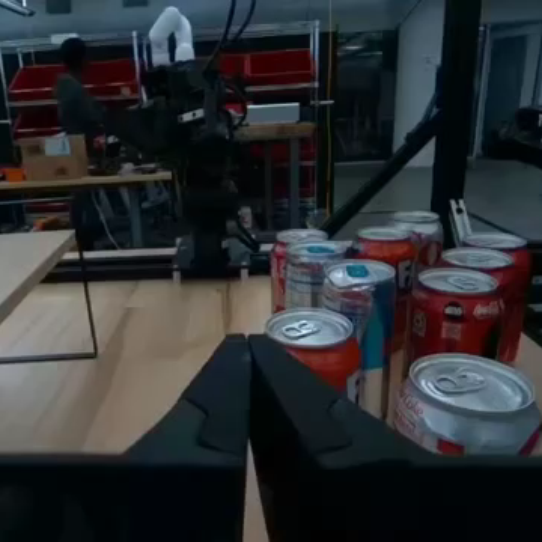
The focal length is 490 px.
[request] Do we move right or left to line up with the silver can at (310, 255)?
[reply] right
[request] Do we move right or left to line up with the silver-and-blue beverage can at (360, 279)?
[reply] right
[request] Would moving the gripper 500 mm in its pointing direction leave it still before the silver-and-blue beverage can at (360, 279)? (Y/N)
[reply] N.
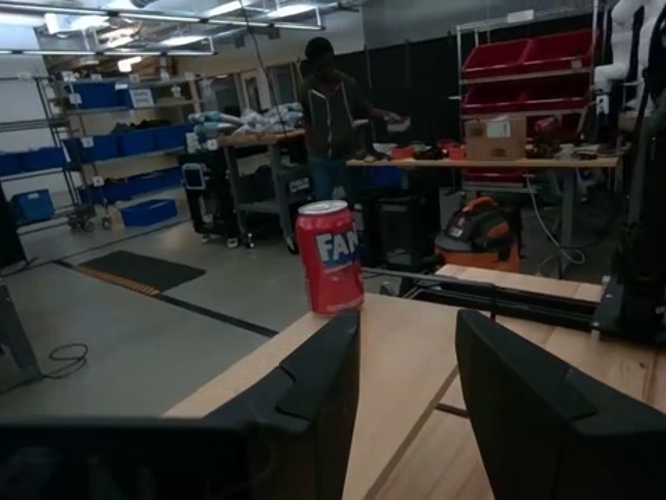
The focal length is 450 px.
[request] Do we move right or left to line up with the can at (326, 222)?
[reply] left
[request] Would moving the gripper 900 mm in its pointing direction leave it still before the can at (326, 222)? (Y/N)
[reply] N.
